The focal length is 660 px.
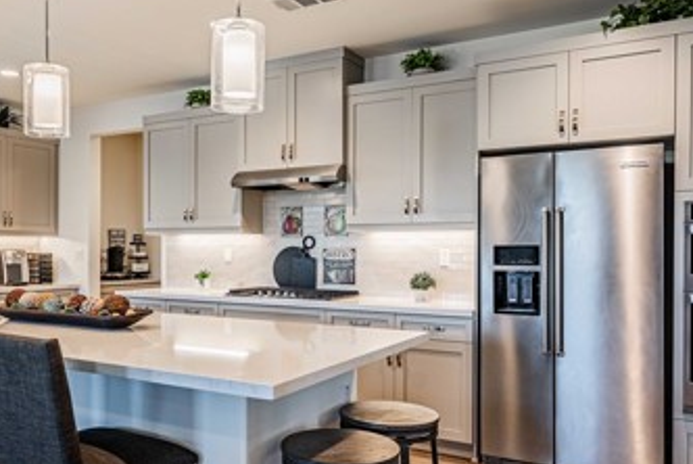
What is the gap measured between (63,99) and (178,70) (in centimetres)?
253

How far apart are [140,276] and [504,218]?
4794 millimetres

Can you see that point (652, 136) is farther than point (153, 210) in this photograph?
No

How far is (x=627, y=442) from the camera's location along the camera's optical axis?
353 centimetres

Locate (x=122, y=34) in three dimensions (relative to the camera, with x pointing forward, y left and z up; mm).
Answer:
(4163, 1468, 1282)

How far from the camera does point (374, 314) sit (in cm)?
419

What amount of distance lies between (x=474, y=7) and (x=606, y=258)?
1.61m

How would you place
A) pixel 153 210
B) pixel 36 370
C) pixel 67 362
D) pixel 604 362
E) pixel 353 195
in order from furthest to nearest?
pixel 153 210, pixel 353 195, pixel 604 362, pixel 67 362, pixel 36 370

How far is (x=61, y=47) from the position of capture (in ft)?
14.2

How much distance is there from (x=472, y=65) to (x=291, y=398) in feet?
9.20

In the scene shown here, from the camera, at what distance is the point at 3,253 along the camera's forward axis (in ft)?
19.2

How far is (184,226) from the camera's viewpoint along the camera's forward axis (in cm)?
530

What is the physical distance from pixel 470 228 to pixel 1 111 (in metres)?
4.39

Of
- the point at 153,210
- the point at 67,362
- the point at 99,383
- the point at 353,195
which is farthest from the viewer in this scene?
the point at 153,210

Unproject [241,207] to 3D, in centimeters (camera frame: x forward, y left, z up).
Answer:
(507, 84, 18)

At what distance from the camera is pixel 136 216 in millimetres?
7845

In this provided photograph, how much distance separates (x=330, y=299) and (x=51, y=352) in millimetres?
2938

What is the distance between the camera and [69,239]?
6188mm

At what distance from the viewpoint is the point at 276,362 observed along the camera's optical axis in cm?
200

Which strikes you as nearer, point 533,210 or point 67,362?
point 67,362

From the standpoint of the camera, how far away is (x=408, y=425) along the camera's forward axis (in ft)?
7.95

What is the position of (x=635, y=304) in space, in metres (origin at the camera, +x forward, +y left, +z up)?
(3.53, -1.44, -0.37)

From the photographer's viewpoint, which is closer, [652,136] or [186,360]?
[186,360]
